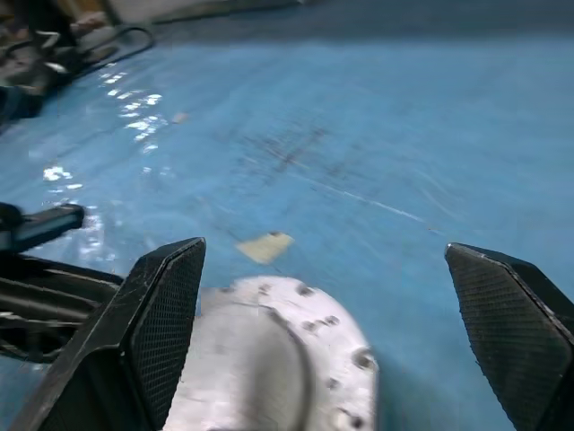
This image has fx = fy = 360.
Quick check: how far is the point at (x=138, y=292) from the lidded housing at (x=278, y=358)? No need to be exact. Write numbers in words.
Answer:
seven centimetres
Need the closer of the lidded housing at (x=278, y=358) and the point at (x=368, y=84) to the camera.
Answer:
the lidded housing at (x=278, y=358)
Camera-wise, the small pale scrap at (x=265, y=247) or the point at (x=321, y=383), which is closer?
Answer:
the point at (x=321, y=383)
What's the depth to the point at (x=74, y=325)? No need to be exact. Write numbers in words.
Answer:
eleven centimetres
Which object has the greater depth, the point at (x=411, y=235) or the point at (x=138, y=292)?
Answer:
the point at (x=411, y=235)
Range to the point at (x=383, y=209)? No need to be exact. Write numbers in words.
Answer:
twenty centimetres
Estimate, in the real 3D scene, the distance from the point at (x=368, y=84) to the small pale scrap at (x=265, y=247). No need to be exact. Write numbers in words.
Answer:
nineteen centimetres
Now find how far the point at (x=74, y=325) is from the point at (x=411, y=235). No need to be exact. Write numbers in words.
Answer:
fifteen centimetres
